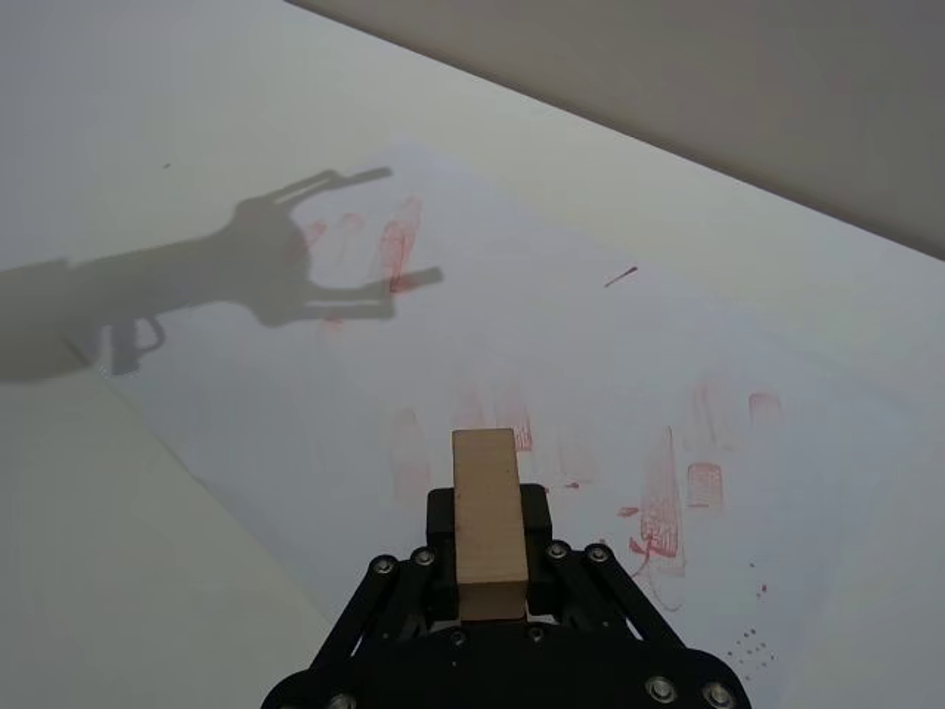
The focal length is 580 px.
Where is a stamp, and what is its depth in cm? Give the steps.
Position in the image: (488, 497)
Edge pixels: (455, 525), (523, 522)
Size in pixels = √((523 - 455)² + (525 - 522)²) = 68 px
Real size ≈ 1.7 cm
Distance from the camera = focal length · real size / size in pixels = 580 · 1.7 / 68 = 14.5 cm
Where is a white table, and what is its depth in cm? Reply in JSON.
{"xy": [146, 118], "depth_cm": 37.0}
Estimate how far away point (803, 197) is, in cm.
32.5
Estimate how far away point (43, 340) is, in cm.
24.9
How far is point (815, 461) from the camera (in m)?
0.220
